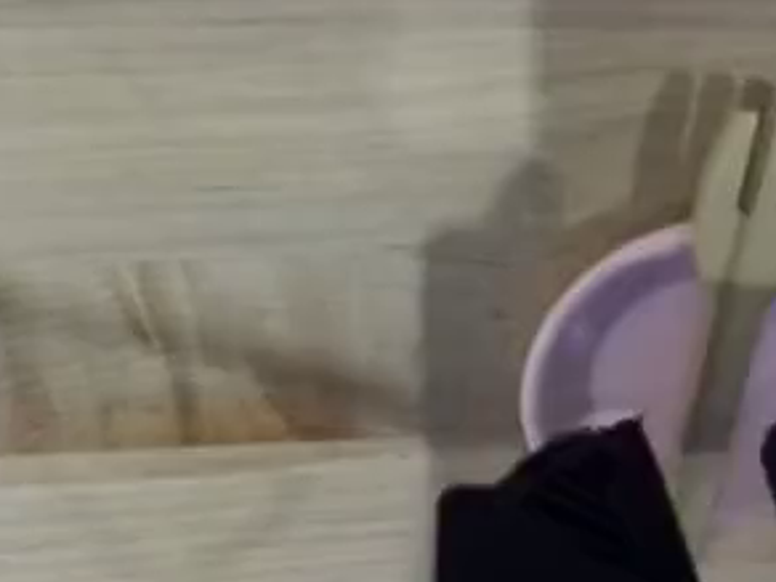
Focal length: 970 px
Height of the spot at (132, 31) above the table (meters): 0.000
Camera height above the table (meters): 0.185
